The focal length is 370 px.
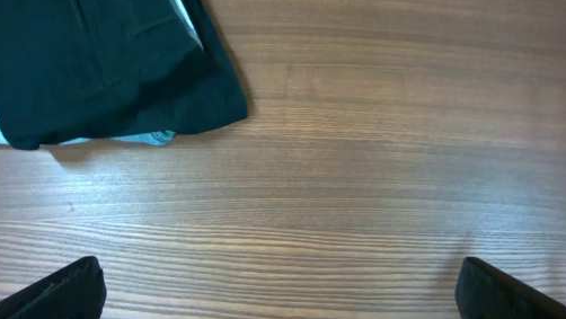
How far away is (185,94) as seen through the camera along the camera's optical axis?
42.8 centimetres

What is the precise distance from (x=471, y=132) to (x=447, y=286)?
0.704 feet

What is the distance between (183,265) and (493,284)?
1.353ft

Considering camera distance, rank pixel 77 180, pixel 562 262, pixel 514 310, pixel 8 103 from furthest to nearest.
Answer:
pixel 562 262 → pixel 77 180 → pixel 8 103 → pixel 514 310

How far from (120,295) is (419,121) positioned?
0.445 meters

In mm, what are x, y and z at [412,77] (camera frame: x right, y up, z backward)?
(186, 119, -521)

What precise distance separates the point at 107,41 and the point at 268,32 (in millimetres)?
215

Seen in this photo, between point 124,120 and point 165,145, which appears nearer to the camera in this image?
point 124,120

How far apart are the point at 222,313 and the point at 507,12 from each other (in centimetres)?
60.3

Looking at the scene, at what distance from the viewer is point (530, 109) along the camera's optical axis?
53.4cm

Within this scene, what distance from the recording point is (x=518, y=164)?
0.516m

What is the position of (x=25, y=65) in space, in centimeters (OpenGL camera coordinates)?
(-26.8, 9.8, -37.5)

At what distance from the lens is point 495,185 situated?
1.662ft

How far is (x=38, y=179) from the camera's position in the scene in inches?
17.47

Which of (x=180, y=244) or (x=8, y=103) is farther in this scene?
(x=180, y=244)

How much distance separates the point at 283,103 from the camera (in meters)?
0.494

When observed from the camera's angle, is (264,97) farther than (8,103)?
Yes

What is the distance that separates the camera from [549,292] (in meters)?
0.489

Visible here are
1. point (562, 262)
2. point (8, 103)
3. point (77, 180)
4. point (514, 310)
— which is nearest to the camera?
point (514, 310)

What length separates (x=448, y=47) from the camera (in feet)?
1.759

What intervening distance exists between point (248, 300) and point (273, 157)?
17.8cm

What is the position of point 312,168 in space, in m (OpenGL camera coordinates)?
(0.039, -0.011, -0.483)

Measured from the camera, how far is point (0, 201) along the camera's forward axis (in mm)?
435
